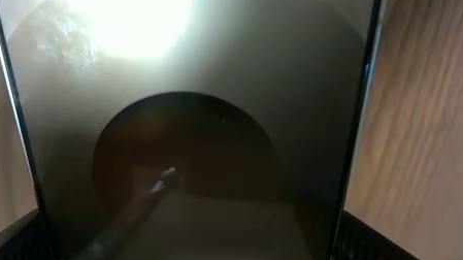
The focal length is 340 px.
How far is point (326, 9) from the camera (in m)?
0.066
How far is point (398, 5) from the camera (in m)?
0.212
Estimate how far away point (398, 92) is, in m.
0.244
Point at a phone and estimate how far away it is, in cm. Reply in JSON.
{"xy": [188, 52], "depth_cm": 7.1}
